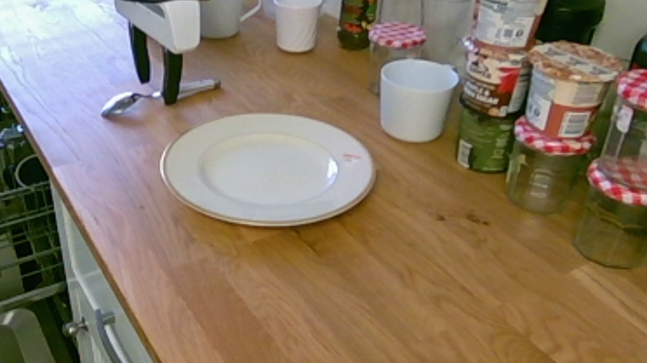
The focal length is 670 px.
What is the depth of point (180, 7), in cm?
85.0
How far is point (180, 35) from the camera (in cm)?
86.3
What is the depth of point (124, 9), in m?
0.98
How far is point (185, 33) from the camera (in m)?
0.86
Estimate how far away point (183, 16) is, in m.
0.85
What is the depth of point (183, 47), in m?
0.87
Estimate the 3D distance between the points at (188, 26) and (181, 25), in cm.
1.0
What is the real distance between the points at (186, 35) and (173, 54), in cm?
5.4
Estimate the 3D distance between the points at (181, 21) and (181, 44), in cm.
2.9
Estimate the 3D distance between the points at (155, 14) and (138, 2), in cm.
5.6
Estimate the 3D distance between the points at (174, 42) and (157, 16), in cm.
5.3
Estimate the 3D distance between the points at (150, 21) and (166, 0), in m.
0.08
